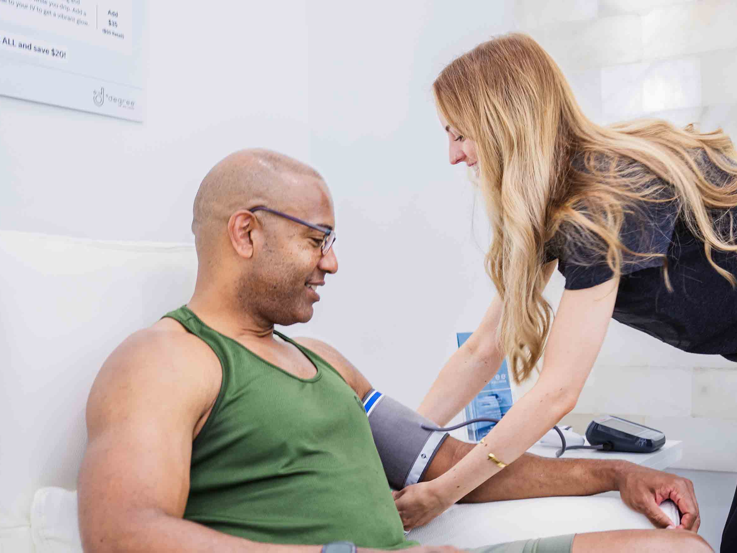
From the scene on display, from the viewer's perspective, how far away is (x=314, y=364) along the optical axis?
1.29 metres

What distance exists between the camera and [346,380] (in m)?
1.40

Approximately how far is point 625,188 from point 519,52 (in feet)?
1.19

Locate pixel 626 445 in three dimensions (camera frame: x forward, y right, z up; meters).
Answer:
(1.66, 0.60, -0.39)

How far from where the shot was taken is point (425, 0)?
2.43m

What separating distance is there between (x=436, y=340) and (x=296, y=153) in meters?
0.77

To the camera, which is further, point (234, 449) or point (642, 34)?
point (642, 34)

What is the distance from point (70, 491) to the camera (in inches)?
39.8

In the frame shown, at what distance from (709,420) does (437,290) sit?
3.09 ft

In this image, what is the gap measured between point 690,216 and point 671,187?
0.22ft

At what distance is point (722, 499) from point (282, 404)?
1789mm

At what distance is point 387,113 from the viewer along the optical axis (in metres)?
2.39

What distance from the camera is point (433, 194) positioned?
2.41 metres

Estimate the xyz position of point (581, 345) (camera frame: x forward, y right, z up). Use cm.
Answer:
(126, 38, -12)

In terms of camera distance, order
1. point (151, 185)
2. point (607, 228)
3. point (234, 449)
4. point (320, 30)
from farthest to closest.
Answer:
point (320, 30) > point (151, 185) > point (607, 228) > point (234, 449)

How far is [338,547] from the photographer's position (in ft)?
2.92

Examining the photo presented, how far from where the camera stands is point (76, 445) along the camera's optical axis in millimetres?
1029

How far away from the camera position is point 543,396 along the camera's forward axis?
1.26 meters

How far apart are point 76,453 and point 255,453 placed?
0.26m

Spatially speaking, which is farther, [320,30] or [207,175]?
[320,30]

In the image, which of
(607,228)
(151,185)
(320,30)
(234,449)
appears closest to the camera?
(234,449)

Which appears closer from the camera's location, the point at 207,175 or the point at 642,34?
the point at 207,175

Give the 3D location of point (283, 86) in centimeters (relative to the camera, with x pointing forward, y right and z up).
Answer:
(217, -26, 58)
